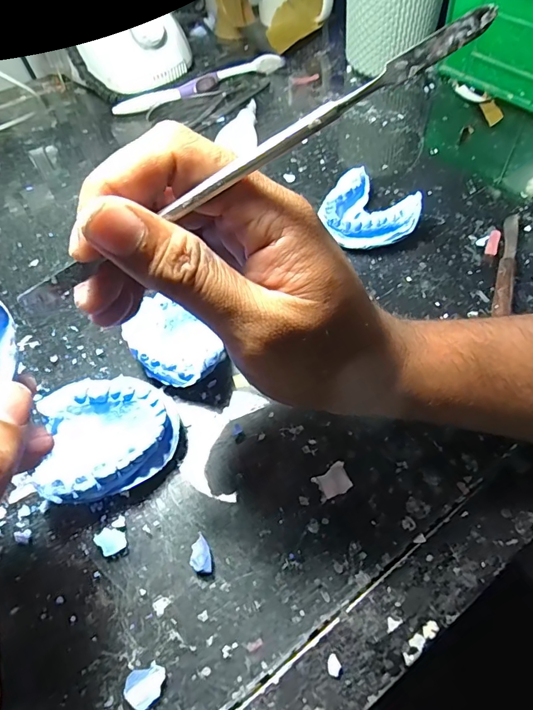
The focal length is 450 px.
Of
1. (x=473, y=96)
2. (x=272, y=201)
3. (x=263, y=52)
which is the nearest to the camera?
(x=272, y=201)

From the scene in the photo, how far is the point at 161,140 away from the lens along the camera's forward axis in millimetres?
137

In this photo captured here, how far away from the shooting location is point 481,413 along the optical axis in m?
0.191

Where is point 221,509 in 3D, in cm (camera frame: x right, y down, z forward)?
(-2.3, 8.0, 23.9)

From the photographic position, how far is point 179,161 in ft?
0.448

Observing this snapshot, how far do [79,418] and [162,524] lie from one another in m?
0.075

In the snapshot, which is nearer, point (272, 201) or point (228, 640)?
point (272, 201)

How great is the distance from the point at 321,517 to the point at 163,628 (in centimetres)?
8.8

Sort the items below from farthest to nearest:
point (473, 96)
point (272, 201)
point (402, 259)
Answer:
point (473, 96)
point (402, 259)
point (272, 201)

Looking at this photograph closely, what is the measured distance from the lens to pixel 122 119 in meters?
0.443

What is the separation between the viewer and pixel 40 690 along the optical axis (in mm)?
207

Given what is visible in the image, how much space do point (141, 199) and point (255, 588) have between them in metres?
0.181

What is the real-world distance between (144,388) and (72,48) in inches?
15.25

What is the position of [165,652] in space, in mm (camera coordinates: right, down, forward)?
(-44, 131, 209)

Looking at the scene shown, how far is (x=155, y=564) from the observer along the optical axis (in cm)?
22.9

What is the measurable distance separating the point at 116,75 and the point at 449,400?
18.11 inches

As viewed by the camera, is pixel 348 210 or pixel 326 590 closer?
pixel 326 590

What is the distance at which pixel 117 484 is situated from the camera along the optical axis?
23.5 centimetres

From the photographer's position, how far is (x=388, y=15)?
392mm

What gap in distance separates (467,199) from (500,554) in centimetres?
26.1

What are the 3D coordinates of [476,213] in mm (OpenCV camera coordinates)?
(165, -112, 335)

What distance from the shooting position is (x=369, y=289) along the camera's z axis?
30.6 cm

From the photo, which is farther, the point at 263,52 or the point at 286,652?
the point at 263,52
